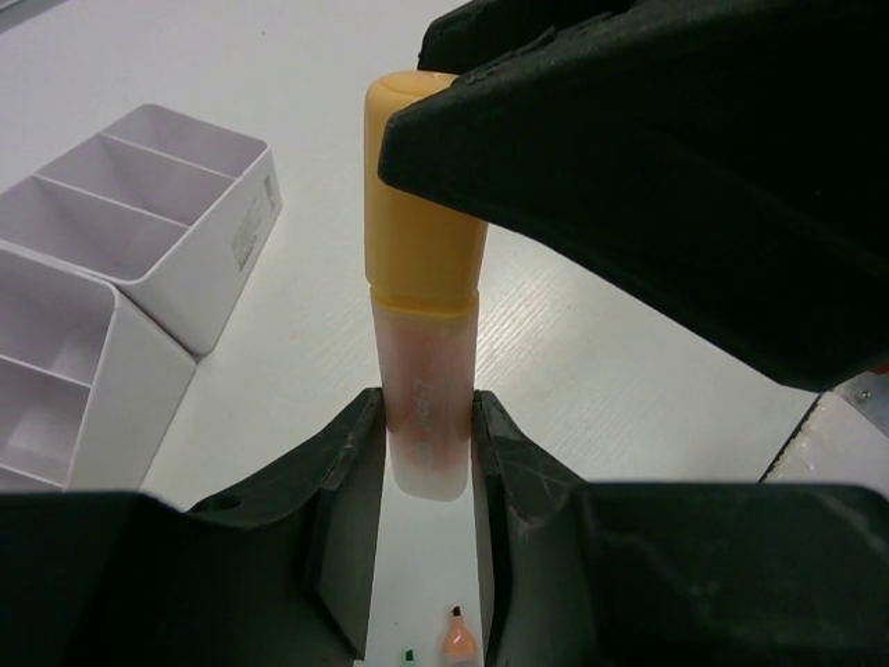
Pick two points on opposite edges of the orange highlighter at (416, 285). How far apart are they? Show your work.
Real size ≈ 2.2 cm
Edges: (371, 286), (477, 284)
Apparent size = √((477 − 371)² + (286 − 284)²) = 106 px
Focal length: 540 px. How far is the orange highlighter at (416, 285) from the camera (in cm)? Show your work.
Distance from the camera = focal length × real size / apparent size = 540 × 2.2 / 106 = 11.2 cm
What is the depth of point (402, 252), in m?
0.105
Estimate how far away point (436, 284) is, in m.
0.109
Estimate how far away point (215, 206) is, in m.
0.315
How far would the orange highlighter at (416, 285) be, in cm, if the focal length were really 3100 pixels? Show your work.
Distance from the camera = focal length × real size / apparent size = 3100 × 2.2 / 106 = 64.3 cm
